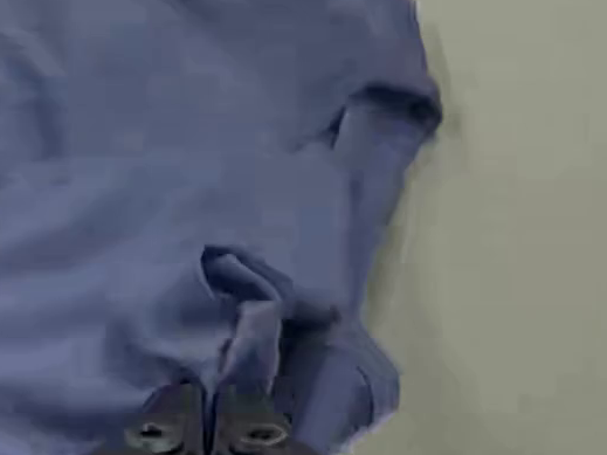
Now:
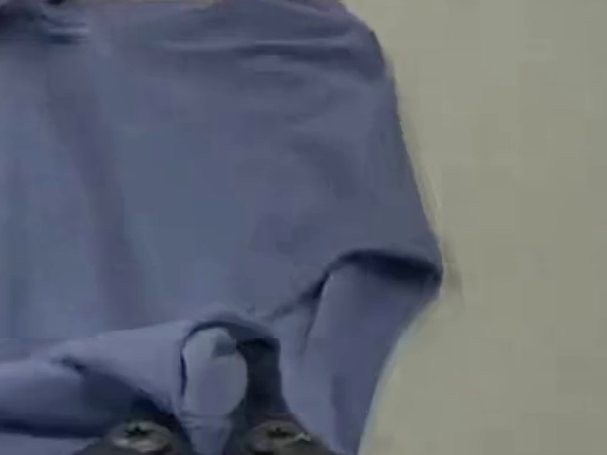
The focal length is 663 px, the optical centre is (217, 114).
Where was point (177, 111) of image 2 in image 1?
[209, 82]
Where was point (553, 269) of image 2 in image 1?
[572, 236]
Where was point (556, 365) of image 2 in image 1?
[578, 322]
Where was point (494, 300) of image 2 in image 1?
[518, 261]
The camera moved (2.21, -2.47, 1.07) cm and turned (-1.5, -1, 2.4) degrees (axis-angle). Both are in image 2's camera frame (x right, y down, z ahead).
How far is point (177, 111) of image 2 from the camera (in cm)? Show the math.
Same point in image 1: (209, 82)
Lens distortion: small
Corrected for the turn = (209, 82) rotated by (1.5, 1, -2.4) degrees = (219, 65)
Disparity in y = 65 - 111 = -46 px
Pixels from centre = 65 - 114 = -49 px
Depth = (focal length * move down - pixels from centre * move ahead) / disparity = (663 * (-2.47) - (-49) * 1.07) / (-46) = (-1637.61 - (-52.43)) / (-46) = -1585.18 / (-46) = 34.5 cm
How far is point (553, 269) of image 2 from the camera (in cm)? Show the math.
Same point in image 1: (572, 236)
Lens distortion: too large to triangulate
Depth by eye: about 25.0 cm
